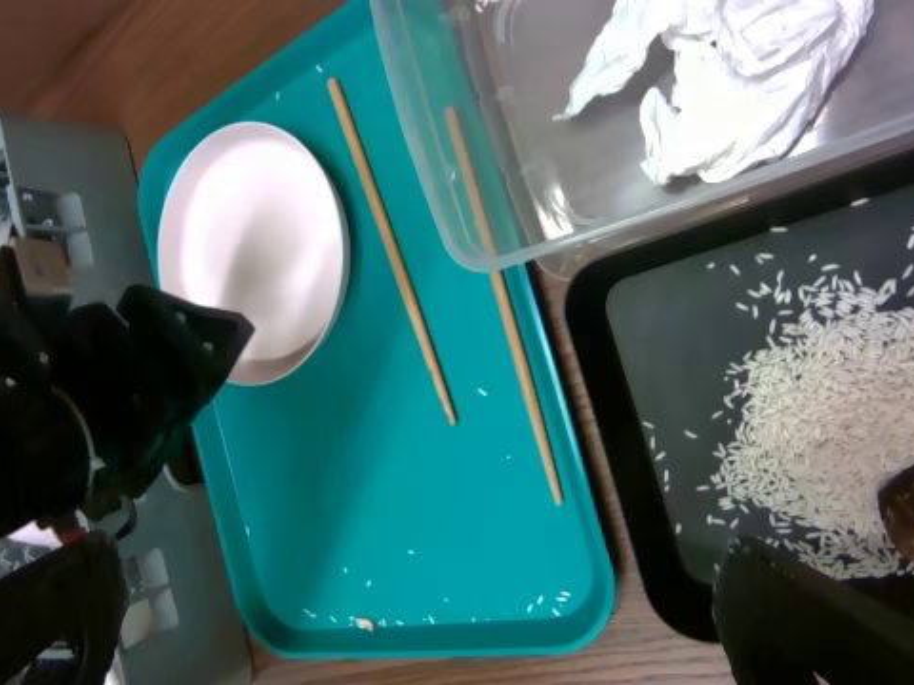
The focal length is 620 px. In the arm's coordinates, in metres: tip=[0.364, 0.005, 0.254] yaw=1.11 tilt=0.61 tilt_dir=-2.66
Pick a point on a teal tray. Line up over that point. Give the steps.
Teal tray: at (391, 522)
Where the gripper would land: (667, 371)
Error right in the picture ≈ -0.169 m
Error up in the picture ≈ -0.115 m
Picture right, in the arm's axes = (cos(yaw), sin(yaw)) = (cos(1.11), sin(1.11)) = (0.445, 0.896)
Picture up, in the arm's axes = (-sin(yaw), cos(yaw)) = (-0.896, 0.445)
Move = error right × picture right + error up × picture up = -0.169 × (0.445, 0.896) + (-0.115) × (-0.896, 0.445) = (0.028, -0.203) m
Goal = tip + move = (0.364, 0.005) + (0.028, -0.203) = (0.392, -0.198) m
Length of the move = √(0.028² + (-0.203)²) = 0.205 m
Lined up to begin with (within 0.02 m)? 0.205 ≥ 0.02, so no
